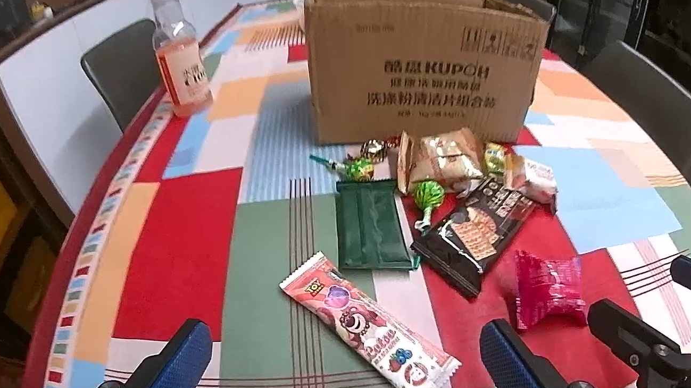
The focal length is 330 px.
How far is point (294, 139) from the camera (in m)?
0.353
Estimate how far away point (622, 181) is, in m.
0.303
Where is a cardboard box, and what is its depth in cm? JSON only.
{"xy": [416, 60], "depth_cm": 26.4}
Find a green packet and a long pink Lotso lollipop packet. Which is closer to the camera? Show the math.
Green packet: pixel (371, 242), depth ≈ 24.7 cm
Long pink Lotso lollipop packet: pixel (416, 367), depth ≈ 18.3 cm
Comparison: 18.3 < 24.7
Answer: long pink Lotso lollipop packet
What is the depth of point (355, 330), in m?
0.199
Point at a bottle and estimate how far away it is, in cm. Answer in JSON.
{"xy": [176, 45], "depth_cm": 33.8}
